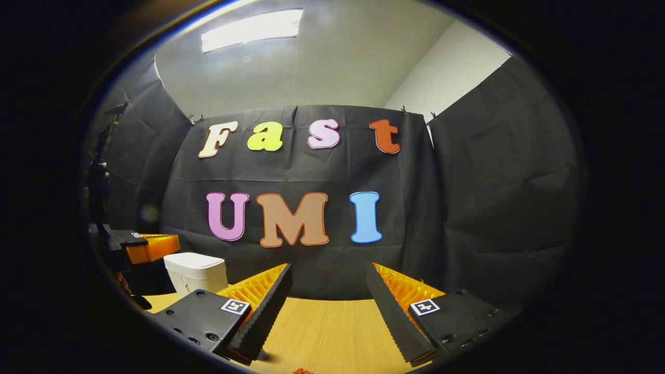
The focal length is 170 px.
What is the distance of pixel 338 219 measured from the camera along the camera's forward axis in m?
0.79

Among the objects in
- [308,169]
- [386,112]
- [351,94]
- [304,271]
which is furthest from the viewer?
[351,94]

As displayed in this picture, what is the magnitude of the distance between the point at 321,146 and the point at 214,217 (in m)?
0.75

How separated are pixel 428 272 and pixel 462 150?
77.7 centimetres

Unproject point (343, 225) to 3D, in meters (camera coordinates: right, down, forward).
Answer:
(0.072, 0.113, 0.778)

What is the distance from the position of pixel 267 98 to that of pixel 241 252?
220.2cm

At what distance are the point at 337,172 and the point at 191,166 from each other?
38.09 inches

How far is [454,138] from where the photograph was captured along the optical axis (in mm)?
755

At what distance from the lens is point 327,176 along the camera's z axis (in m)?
0.83

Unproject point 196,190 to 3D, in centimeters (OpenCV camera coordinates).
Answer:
(-80.2, -8.6, 81.5)

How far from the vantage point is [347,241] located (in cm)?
76.1

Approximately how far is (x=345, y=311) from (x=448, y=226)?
0.70 metres

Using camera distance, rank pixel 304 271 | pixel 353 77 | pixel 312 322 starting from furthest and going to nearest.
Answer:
pixel 353 77
pixel 304 271
pixel 312 322

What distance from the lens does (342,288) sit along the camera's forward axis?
2.351 feet

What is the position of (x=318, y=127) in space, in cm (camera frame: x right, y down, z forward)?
(-5.8, -51.7, 93.9)

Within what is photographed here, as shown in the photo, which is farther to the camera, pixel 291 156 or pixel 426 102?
pixel 426 102

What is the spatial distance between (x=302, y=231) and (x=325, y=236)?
108mm

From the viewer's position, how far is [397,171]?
85.7 cm

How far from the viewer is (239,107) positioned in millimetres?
1908

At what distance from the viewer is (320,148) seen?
0.89m

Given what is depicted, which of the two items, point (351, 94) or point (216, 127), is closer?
point (216, 127)

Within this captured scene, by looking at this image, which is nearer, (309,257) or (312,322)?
(312,322)

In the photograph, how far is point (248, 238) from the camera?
2.535ft
